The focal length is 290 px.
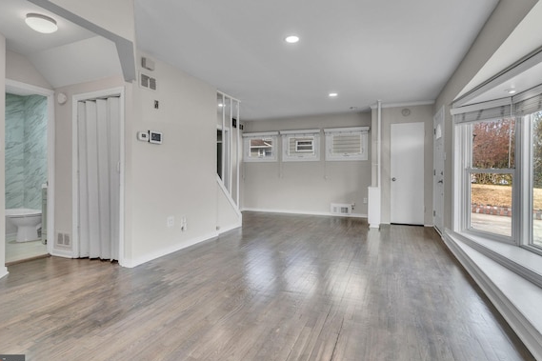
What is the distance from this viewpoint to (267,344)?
70.1 inches

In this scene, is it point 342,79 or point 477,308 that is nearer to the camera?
point 477,308

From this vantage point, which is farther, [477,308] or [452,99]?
[452,99]

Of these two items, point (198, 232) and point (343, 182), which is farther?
point (343, 182)

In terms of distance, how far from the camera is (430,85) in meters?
4.53

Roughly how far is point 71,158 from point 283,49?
2.85 m

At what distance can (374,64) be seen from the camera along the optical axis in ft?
11.9

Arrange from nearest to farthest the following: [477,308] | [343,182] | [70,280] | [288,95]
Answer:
[477,308]
[70,280]
[288,95]
[343,182]

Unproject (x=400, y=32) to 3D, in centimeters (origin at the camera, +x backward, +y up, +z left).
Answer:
(-277, 143, -125)

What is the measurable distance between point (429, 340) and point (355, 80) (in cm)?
350

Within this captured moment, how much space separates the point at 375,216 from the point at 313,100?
254 cm

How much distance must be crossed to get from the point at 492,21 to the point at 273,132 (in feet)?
17.3

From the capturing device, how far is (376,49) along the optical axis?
3.15 metres

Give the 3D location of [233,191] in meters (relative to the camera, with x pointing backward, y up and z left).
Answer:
(-7.81, -0.31, 1.02)

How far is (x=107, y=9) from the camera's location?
2.01 metres

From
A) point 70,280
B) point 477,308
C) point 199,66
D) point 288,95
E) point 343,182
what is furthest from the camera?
point 343,182

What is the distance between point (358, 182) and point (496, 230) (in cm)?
341

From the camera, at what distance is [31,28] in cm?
244

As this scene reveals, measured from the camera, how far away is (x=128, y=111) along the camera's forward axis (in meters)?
3.08

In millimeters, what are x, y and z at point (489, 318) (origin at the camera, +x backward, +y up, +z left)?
(-2132, -993, -1569)

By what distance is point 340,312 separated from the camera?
219 cm

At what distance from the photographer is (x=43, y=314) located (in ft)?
6.83

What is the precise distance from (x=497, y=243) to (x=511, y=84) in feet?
5.66
